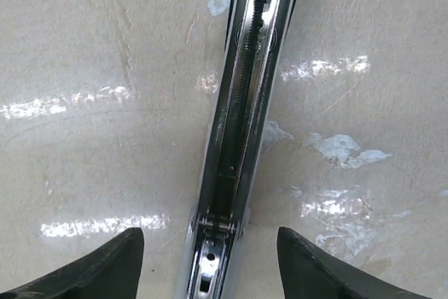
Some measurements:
How far are the tips of the gripper jaws from the stapler at pixel (x=231, y=156)? Give it in millimetres. A rough figure will do. 36
